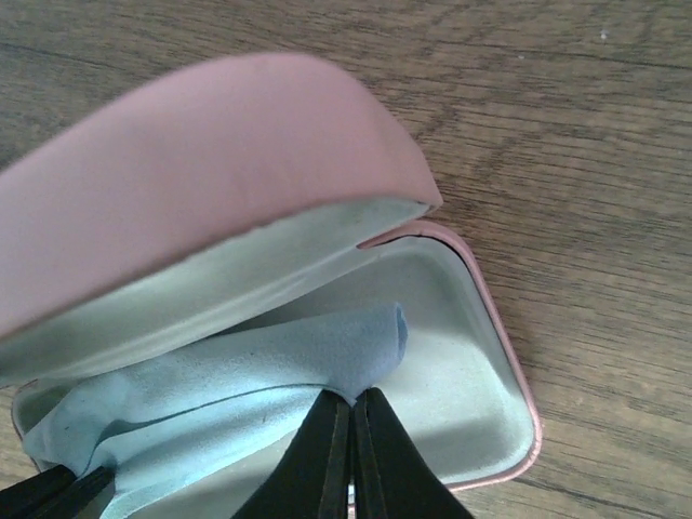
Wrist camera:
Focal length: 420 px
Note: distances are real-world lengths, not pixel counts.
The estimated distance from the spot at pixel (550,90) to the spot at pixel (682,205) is 1.6 inches.
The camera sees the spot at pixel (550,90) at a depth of 3.7 inches.
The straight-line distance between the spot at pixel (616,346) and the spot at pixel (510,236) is 1.5 inches.
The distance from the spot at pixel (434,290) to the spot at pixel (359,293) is 0.8 inches.
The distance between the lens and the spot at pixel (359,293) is 4.6 inches.
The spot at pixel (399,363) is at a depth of 4.6 inches.
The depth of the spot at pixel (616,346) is 4.2 inches.
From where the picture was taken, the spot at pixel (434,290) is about 4.4 inches away.
